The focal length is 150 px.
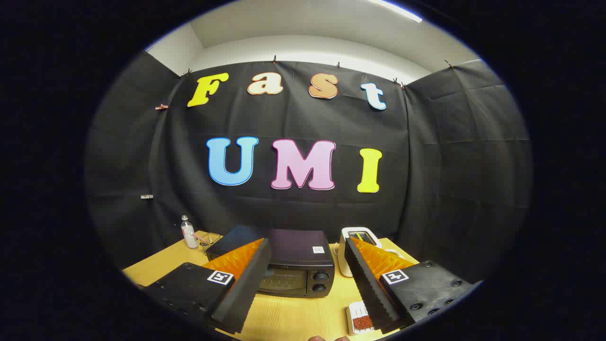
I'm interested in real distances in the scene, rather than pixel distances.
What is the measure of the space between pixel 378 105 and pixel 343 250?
3.555 feet

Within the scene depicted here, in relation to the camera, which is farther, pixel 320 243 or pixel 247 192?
pixel 247 192

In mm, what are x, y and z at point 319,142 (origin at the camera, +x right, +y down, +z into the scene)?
(68, -232, 884)

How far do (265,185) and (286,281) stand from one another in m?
0.620

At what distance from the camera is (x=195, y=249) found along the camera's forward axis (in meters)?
0.519

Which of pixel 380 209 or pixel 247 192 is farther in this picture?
pixel 380 209

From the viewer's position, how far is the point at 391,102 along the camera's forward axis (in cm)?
95.9

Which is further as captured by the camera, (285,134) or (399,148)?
(399,148)

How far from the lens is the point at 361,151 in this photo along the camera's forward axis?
923 mm

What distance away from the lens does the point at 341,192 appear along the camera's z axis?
90.3cm

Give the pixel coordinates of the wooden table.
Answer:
[288,318]

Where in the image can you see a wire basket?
(208, 241)

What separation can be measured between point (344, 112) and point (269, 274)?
3.363 feet

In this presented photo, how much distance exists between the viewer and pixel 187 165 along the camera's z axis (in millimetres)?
738

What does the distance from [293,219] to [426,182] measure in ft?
3.082

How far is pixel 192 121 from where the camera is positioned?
0.738 metres

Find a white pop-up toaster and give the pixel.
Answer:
(343,266)

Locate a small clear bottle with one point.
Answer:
(188,233)

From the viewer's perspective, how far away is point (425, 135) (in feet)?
2.806

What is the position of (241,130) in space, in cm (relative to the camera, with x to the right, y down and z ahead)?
(-38.6, -30.7, 80.8)

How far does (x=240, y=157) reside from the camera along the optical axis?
0.815m
